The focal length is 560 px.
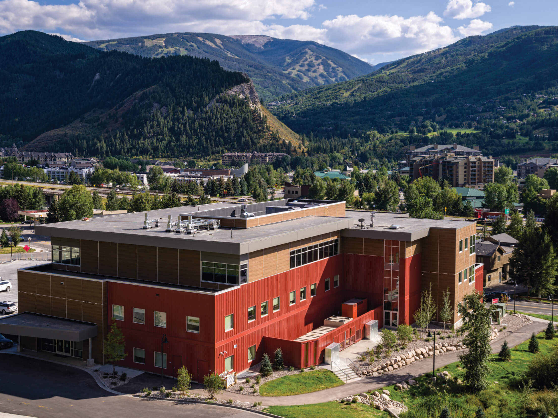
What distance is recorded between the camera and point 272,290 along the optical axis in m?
45.5

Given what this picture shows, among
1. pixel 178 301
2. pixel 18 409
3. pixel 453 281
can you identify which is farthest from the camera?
pixel 453 281

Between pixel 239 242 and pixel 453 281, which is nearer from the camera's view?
pixel 239 242

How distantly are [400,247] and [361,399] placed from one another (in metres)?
18.1

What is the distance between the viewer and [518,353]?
52177 millimetres

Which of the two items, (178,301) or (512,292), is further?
(512,292)

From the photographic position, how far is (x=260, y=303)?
44228 mm

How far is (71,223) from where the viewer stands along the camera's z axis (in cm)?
5083

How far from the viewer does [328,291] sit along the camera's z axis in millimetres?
53873

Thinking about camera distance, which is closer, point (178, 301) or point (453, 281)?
point (178, 301)

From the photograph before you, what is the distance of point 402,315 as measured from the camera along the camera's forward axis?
54.1 metres

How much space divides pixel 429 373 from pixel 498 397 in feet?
17.5

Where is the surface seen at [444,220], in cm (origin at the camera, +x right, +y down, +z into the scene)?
(1846, 133, 6272)

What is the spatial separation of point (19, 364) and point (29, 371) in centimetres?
192

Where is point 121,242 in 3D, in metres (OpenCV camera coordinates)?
(-12.66, 2.69, 44.50)

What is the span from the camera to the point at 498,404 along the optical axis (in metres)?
42.4

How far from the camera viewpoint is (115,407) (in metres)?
35.5

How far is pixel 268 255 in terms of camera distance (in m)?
45.0

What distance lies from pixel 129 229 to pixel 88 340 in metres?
9.91

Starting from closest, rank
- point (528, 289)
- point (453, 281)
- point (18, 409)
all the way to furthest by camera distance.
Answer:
point (18, 409), point (453, 281), point (528, 289)

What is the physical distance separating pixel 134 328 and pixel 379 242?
24.8 meters

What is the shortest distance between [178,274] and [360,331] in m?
18.3

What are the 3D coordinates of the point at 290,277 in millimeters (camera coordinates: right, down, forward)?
(985, 5895, 47878)
